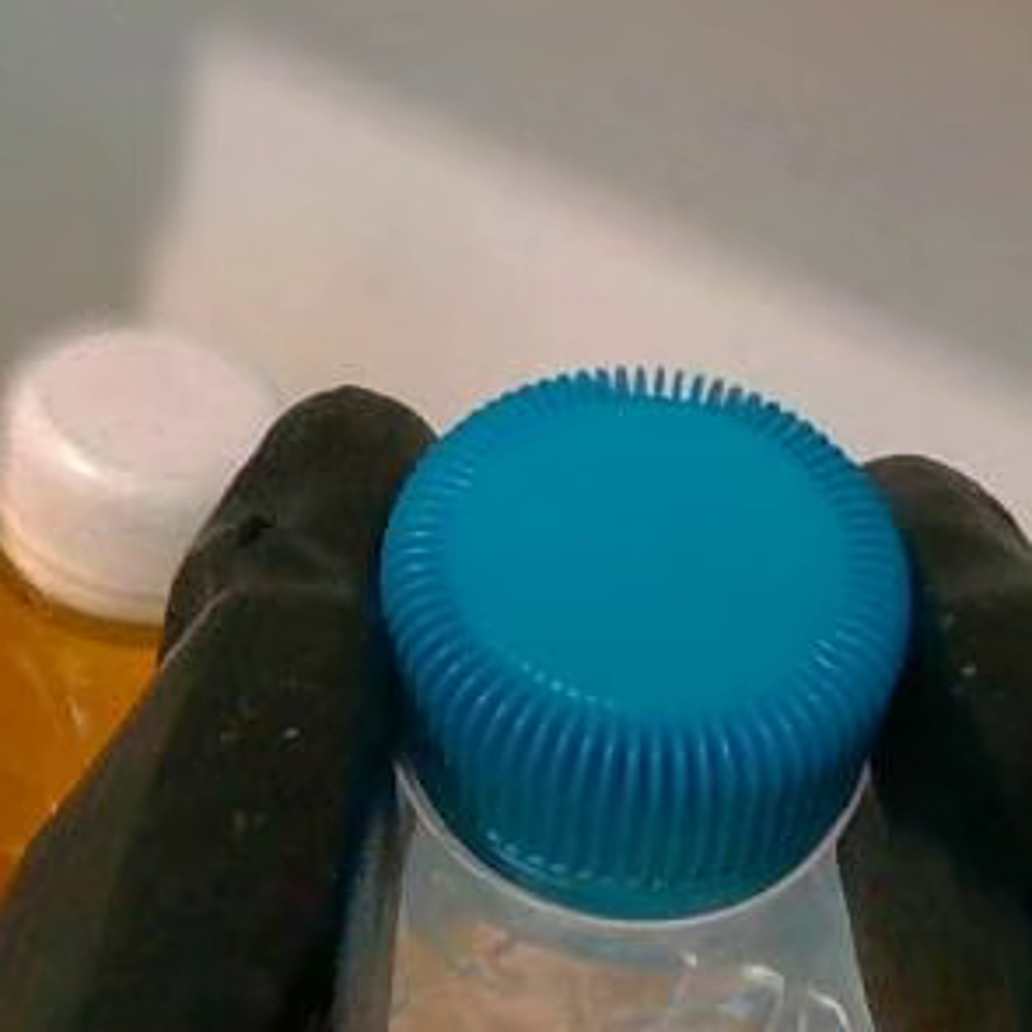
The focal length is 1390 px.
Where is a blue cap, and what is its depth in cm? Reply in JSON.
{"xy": [645, 578], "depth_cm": 7.6}
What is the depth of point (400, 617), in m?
0.076
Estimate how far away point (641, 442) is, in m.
0.084
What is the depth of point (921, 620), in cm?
7.6
